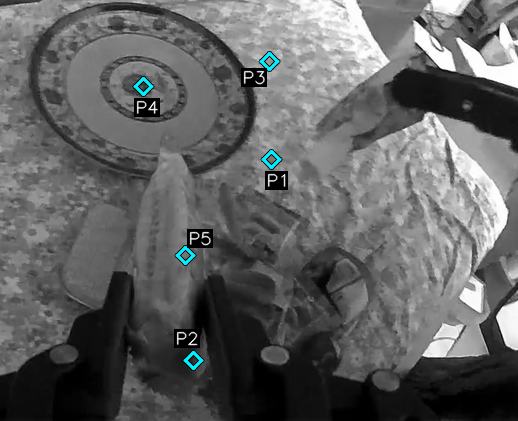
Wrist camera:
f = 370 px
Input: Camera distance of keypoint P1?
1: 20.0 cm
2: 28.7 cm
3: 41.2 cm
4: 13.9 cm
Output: 2: 28.7 cm
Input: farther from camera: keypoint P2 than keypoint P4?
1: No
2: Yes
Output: 1: No
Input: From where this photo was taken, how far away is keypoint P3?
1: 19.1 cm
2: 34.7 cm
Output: 2: 34.7 cm
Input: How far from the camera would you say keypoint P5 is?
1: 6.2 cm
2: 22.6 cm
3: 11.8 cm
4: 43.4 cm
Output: 3: 11.8 cm
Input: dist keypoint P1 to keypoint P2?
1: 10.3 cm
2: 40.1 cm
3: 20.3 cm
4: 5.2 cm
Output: 3: 20.3 cm
